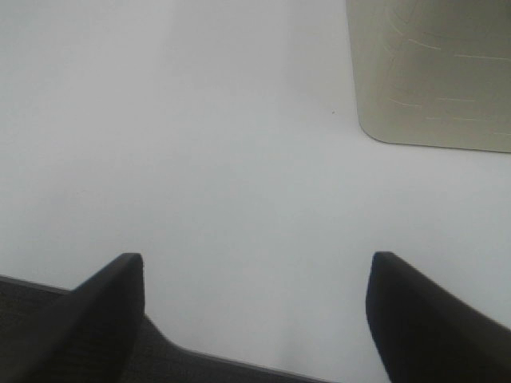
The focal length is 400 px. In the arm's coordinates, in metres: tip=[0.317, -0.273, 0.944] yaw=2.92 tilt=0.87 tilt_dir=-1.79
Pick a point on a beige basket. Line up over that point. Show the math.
Beige basket: at (431, 72)
Spot straight below the gripper: (250, 354)
Error right in the picture ≈ 0.147 m
Error up in the picture ≈ 0.201 m
Picture right, in the arm's axes = (cos(yaw), sin(yaw)) = (cos(2.92), sin(2.92)) = (-0.976, 0.220)
Picture up, in the arm's axes = (-sin(yaw), cos(yaw)) = (-0.220, -0.976)
Move = error right × picture right + error up × picture up = 0.147 × (-0.976, 0.220) + 0.201 × (-0.220, -0.976) = (-0.188, -0.164) m
Target = tip + move = (0.317, -0.273) + (-0.188, -0.164) = (0.129, -0.437) m
Length of the move = √((-0.188)² + (-0.164)²) = 0.249 m
Lined up already (within 0.02 m)? 0.249 ≥ 0.02, so no
